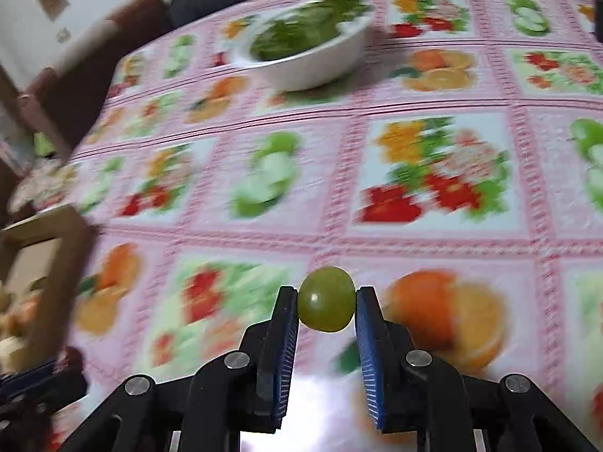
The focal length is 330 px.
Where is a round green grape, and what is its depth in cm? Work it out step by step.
Location: (325, 299)
Edge pixels: (327, 265), (327, 332)
Apparent size = 332 - 265 = 67 px
Physical size ≈ 2.5 cm
Depth = focal length * physical size / apparent size = 330 * 2.5 / 67 = 12.3 cm
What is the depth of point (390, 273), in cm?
17.0
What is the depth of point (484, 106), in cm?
22.2
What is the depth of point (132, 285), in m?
0.22
